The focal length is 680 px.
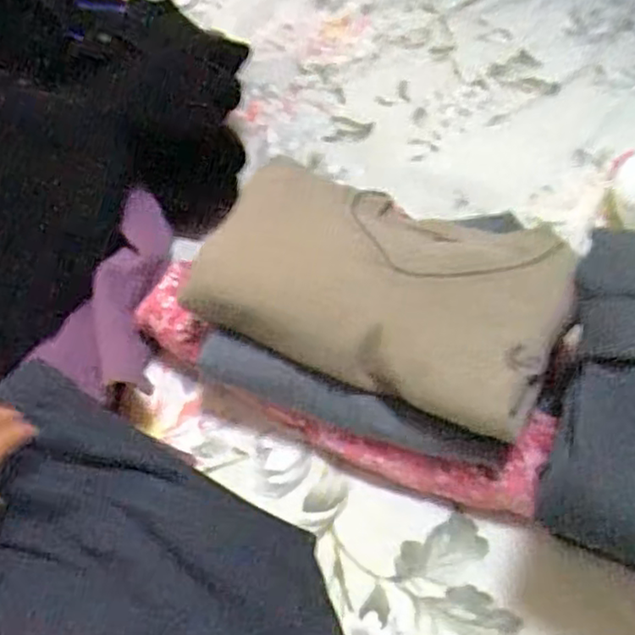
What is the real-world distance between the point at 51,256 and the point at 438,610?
74.4cm

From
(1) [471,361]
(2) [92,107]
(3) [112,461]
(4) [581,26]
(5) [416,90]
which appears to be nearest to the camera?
(1) [471,361]

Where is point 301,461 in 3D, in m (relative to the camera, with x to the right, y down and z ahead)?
(-0.015, 0.140, 0.656)

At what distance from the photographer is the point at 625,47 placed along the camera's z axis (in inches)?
41.78

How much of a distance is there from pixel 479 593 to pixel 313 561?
0.144m

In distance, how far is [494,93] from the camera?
3.236 feet

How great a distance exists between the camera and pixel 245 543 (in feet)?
1.924

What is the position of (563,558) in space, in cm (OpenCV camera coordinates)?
(21.1, 20.7, 58.0)

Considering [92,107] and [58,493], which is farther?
[92,107]

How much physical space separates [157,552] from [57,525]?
0.096 metres

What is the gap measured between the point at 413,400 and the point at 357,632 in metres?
0.196

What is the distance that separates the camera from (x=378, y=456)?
2.019 ft

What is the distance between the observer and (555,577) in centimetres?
57.3

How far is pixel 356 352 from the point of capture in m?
0.593

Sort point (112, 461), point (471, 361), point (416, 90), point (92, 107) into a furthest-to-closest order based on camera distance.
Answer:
1. point (416, 90)
2. point (92, 107)
3. point (112, 461)
4. point (471, 361)

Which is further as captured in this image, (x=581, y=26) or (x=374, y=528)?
(x=581, y=26)

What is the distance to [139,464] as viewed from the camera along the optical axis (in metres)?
0.633

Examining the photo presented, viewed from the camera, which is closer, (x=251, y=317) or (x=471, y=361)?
(x=471, y=361)

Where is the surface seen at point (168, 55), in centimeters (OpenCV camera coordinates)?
(-19.4, -34.2, 88.2)

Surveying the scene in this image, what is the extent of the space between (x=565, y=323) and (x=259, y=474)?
0.311m

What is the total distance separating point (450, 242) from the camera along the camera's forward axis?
685 mm

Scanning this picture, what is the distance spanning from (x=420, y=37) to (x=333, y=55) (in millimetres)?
193

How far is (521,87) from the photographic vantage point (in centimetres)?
101.1
